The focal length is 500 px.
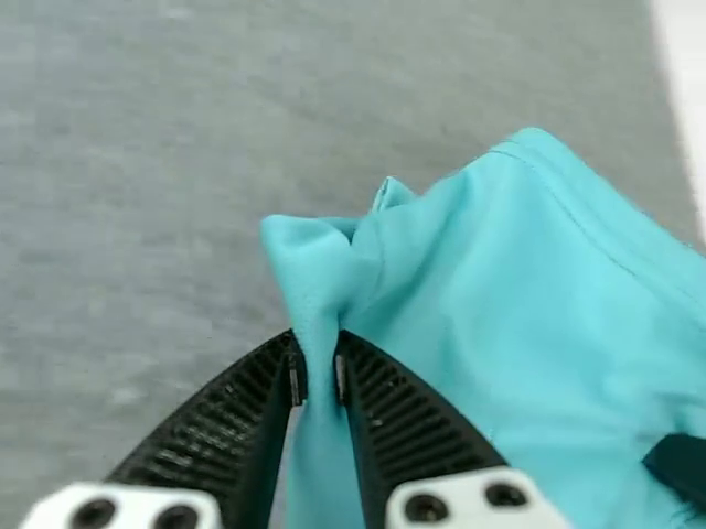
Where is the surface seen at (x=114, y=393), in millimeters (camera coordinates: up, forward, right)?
(-63, 236, -106)

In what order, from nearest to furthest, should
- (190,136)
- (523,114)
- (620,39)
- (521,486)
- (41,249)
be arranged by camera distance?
(521,486) < (41,249) < (190,136) < (523,114) < (620,39)

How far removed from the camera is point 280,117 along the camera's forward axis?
0.984 ft

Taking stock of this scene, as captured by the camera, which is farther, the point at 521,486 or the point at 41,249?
the point at 41,249

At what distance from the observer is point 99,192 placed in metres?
0.252

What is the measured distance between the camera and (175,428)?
9.3 cm

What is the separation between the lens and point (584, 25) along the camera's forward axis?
1.417 ft

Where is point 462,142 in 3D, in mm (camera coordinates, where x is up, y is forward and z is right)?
(81, 352, 86)

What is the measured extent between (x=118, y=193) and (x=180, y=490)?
8.21 inches

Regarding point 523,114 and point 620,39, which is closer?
point 523,114

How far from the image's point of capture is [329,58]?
0.323 m

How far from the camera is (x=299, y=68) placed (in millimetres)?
312

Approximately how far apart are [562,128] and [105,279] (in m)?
0.343

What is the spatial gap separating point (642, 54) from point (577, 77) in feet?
0.316

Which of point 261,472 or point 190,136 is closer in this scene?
point 261,472

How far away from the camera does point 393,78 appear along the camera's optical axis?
340mm

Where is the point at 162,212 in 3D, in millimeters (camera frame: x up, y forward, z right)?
(24, 261, -92)

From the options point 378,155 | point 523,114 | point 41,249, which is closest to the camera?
point 41,249

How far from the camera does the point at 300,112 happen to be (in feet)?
1.004

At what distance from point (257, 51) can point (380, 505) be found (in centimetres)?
28.2

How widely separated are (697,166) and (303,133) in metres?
0.365

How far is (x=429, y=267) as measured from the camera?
0.652 ft

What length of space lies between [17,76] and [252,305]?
0.162 metres
